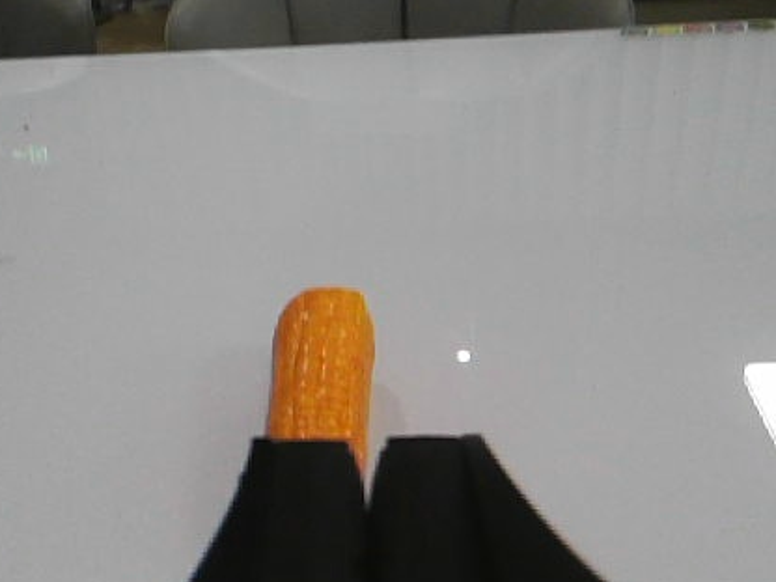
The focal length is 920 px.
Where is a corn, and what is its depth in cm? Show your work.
Pixel: (325, 349)
Edge pixels: (272, 373), (369, 381)
Size in pixels = sqrt((369 - 272)**2 + (381 - 373)**2) = 97 px
True size ~ 3.9 cm
Distance = focal length * true size / size in pixels = 920 * 3.9 / 97 = 37.0 cm
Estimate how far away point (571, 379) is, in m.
0.416
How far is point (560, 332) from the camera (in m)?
0.447
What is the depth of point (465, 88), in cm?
76.1
